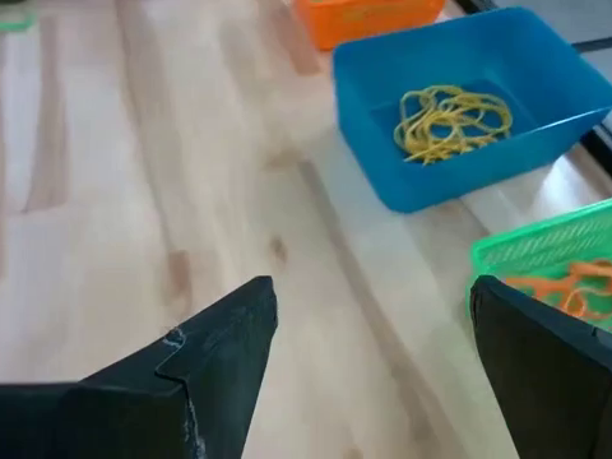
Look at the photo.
Along the approach direction, how far is the blue basket at 494,52 past the fingertips?
0.310 m.
How far are the pincers' tips from the orange basket at 341,21?
0.334 m.
can u tell if the blue basket at 494,52 is left or right of gripper
Right.
wrist view, how much up or down to line the jaws with the blue basket at 494,52?
Up by 0.071 m.
